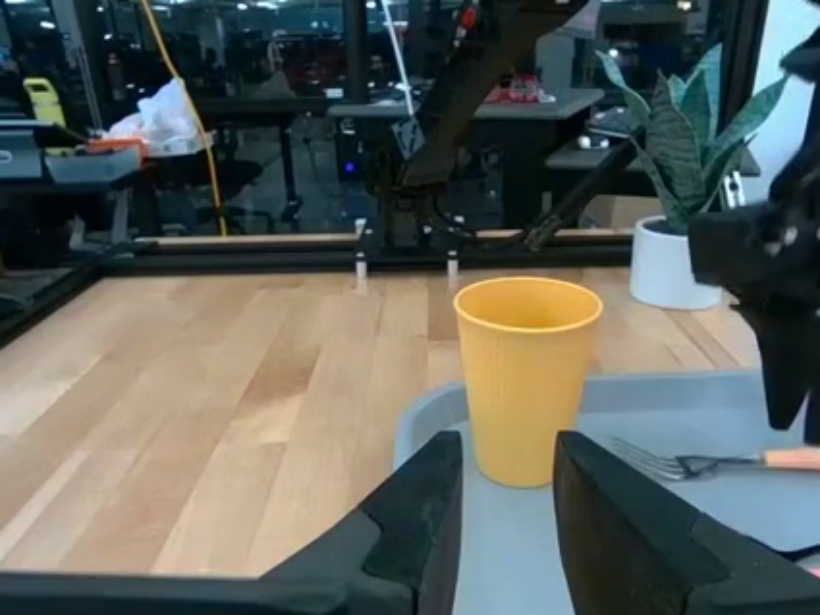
need width of the cup
Report lengths in mm. Digits only.
=> 67
how big is the cup lengthwise
Report lengths in mm. Digits only.
=> 130
Which is closer to the camera if you compare the cup and the fork?
=> cup
